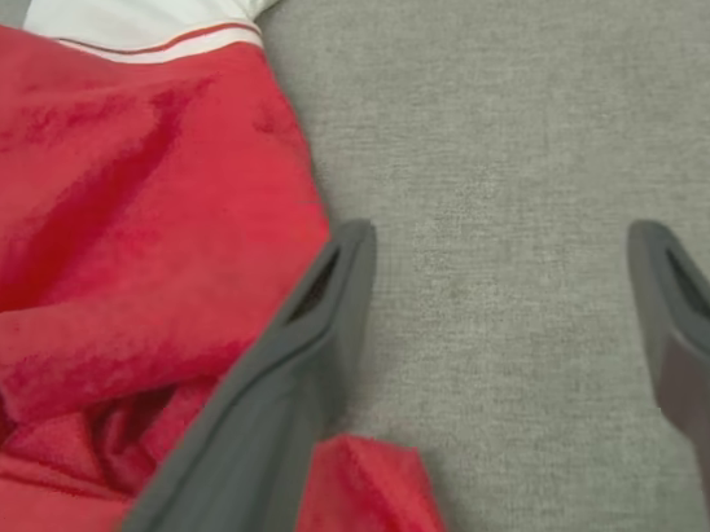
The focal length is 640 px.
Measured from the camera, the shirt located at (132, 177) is 258 mm away.
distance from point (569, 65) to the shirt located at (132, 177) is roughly 173 mm
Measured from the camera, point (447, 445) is 194 mm away.
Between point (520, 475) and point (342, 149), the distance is 136 mm.
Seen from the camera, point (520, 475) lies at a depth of 183 mm.
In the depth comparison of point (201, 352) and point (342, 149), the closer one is point (201, 352).
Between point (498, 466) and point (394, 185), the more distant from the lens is point (394, 185).
